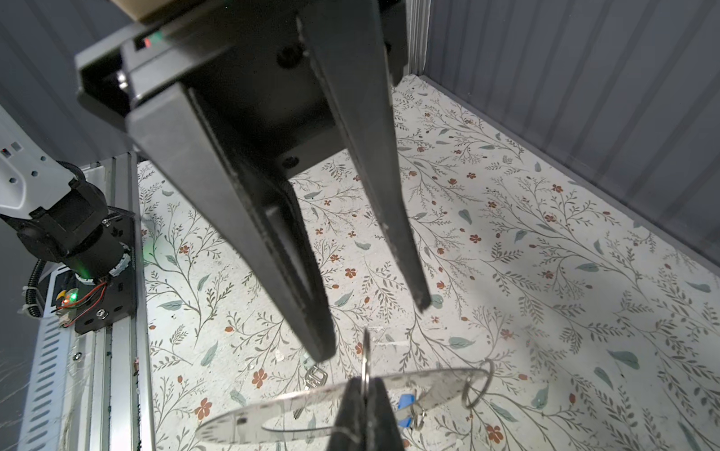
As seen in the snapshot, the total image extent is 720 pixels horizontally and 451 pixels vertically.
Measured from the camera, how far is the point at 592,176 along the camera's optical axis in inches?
21.58

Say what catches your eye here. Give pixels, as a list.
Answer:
- small wire ring (365, 356)
- blue-headed key (406, 403)
- keyring (273, 414)

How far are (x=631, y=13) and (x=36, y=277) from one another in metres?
0.939

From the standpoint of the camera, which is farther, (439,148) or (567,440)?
(439,148)

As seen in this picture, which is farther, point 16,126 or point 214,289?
point 214,289

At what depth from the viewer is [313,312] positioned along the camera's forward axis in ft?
0.289

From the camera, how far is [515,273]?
0.426 m

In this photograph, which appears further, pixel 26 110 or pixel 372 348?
pixel 26 110

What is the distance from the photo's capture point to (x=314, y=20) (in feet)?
0.250

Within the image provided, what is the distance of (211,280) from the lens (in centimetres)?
45.1

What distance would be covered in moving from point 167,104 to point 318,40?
0.138 ft

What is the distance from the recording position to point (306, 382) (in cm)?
35.5

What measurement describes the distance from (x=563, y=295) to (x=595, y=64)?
14.10 inches

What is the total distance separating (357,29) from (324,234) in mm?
426

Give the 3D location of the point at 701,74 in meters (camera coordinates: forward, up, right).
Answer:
(0.378, 0.182, 0.440)

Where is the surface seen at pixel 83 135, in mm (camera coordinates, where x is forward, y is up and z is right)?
(629, 174, -565)

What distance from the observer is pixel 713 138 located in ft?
1.280

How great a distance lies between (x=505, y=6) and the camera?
57.7 cm
